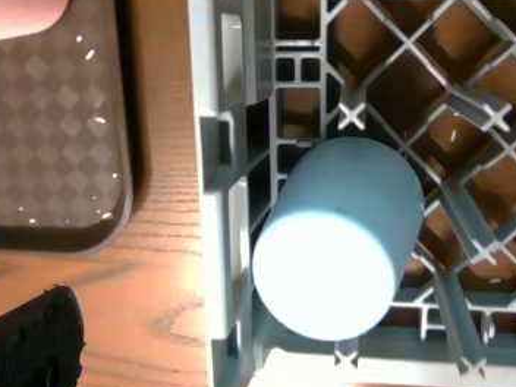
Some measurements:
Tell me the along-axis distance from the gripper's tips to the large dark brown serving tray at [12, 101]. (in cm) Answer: Approximately 20.6 cm.
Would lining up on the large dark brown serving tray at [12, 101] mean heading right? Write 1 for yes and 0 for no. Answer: 0
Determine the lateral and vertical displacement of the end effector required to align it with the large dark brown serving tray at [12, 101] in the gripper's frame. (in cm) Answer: 18.4 cm to the left, 2.2 cm down.
